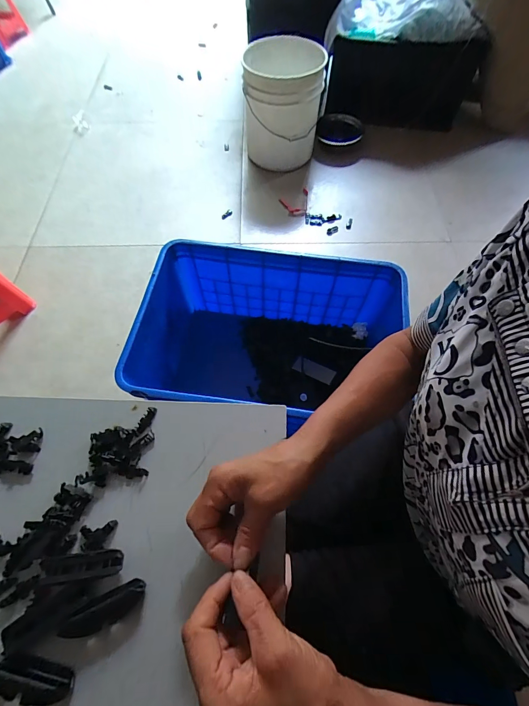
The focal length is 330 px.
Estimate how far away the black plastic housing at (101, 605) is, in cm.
28.3
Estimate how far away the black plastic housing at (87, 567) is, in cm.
29.9
